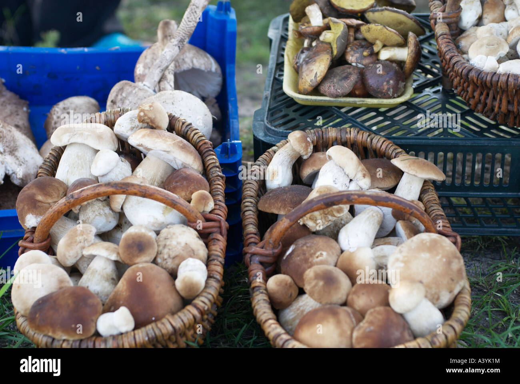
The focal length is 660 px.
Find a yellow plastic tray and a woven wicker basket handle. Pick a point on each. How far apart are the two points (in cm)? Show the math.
Yellow plastic tray: pixel (324, 99), depth ≈ 128.6 cm
Woven wicker basket handle: pixel (345, 201), depth ≈ 94.9 cm
Difference in the image plane ≈ 19.3 cm
Depth difference = 128.6 - 94.9 = 33.7 cm
Straight-line distance = sqrt(difference in the image plane^2 + depth difference^2) = sqrt(19.3^2 + 33.7^2) = 38.8 cm
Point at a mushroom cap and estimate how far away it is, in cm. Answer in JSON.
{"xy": [145, 294], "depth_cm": 89.7}
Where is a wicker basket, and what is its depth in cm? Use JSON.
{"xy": [208, 233], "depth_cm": 103.0}
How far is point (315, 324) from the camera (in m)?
0.874
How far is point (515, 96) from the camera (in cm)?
113.9
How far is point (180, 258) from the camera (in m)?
0.959
